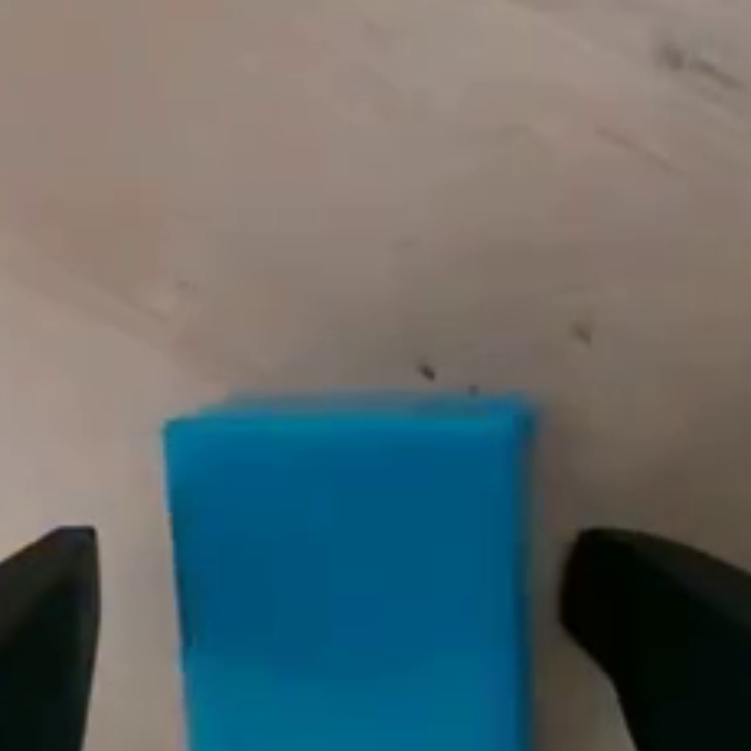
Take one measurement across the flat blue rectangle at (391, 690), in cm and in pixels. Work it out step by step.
Real span ≈ 3.0 cm
Opposite edges: (184, 694), (527, 689)
Apparent span = √((527 − 184)² + (694 − 689)²) = 343 px
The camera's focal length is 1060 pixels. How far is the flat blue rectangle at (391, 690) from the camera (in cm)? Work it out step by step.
Depth = focal length × real span / apparent span = 1060 × 3.0 / 343 = 9.3 cm
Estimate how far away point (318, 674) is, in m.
0.093
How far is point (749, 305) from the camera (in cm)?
9.1
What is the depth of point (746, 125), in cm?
8.9
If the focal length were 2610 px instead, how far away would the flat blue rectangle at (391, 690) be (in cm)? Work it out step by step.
Depth = focal length × real span / apparent span = 2610 × 3.0 / 343 = 22.8 cm
